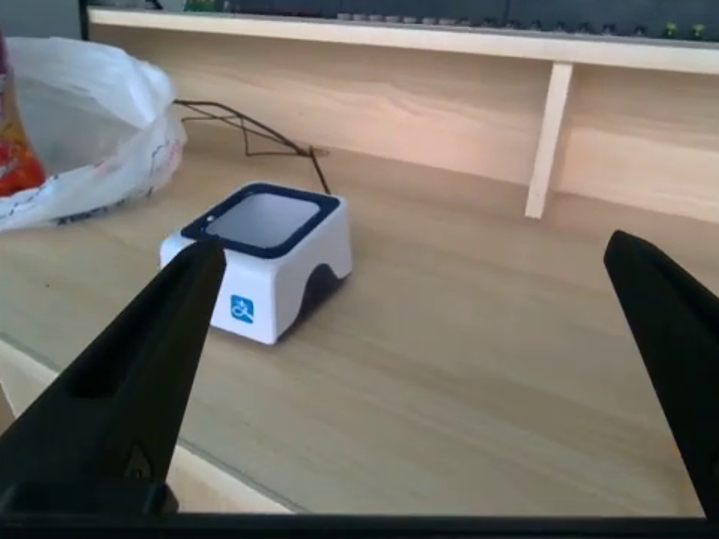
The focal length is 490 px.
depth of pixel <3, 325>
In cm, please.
approximately 35.4 cm
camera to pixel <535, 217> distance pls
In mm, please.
approximately 510 mm
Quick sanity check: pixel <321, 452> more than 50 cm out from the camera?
no
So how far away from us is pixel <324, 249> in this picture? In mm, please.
approximately 348 mm
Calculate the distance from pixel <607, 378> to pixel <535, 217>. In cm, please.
approximately 24.4 cm
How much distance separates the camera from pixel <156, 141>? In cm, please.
approximately 53.0 cm
